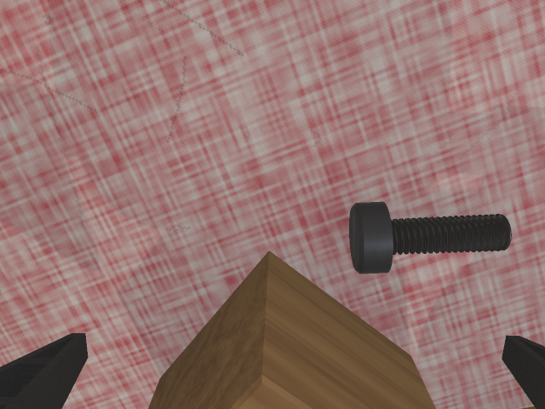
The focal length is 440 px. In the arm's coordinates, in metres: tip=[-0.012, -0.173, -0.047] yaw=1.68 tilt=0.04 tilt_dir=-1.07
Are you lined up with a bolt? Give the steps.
Bolt: pixel (418, 235)
Spot straight below the gripper: (295, 303)
Offset right in the image ≈ 0.030 m
Offset up in the image ≈ 0.028 m
Image right, in the arm's axes = (cos(yaw), sin(yaw)) = (cos(1.68), sin(1.68)) = (-0.109, 0.994)
Image up, in the arm's axes = (-sin(yaw), cos(yaw)) = (-0.994, -0.109)
Move = offset right × image right + offset up × image up = 0.030 × (-0.109, 0.994) + 0.028 × (-0.994, -0.109) = (-0.031, 0.027) m
Target = tip + move = (-0.012, -0.173) + (-0.031, 0.027) = (-0.043, -0.146) m
Length of the move = √((-0.031)² + 0.027²) = 0.041 m
Lined up (within 0.02 m)? 0.041 ≥ 0.02, so no
